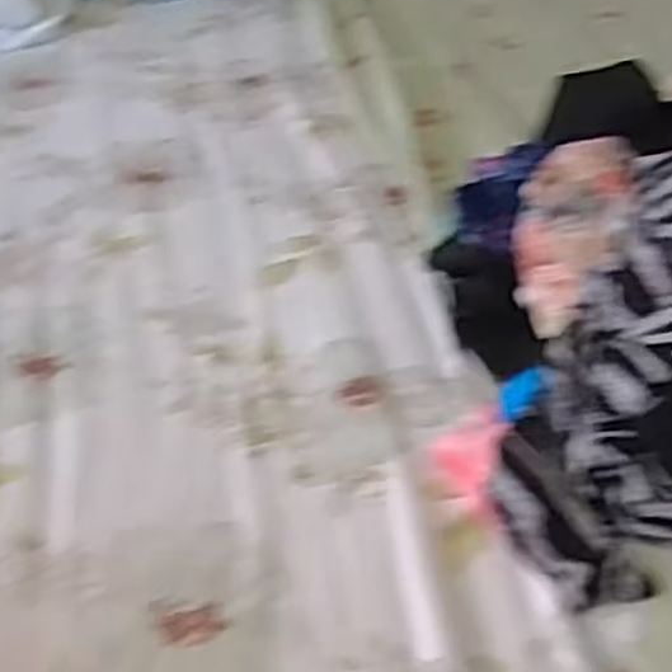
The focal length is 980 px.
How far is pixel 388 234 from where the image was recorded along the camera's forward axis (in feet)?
3.221

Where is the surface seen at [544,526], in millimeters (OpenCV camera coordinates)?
(145, 132, 686)

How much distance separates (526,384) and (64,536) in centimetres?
36.7

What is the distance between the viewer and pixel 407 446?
2.495 ft

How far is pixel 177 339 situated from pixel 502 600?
37.6cm

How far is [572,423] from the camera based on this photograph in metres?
0.730

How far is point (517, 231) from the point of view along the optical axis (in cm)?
81.1

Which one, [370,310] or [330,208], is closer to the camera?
[370,310]

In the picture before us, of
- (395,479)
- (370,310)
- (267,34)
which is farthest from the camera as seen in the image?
(267,34)

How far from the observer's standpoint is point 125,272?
37.94 inches

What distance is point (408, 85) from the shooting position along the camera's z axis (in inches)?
47.79

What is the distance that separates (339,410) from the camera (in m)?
0.799

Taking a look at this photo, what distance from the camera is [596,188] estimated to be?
31.57 inches

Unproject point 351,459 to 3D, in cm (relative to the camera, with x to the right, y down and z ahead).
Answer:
(1.2, 9.5, 76.0)

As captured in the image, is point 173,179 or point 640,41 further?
point 640,41

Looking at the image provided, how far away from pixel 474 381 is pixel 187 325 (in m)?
0.268

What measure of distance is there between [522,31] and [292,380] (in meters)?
0.793

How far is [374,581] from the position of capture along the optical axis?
678mm

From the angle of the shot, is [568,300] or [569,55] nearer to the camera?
[568,300]

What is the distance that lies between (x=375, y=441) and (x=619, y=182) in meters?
0.289

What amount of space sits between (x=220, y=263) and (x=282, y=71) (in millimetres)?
427

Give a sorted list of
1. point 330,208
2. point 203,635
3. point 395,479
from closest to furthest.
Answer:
point 203,635 < point 395,479 < point 330,208

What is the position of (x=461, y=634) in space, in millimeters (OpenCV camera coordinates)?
(83, 196, 651)
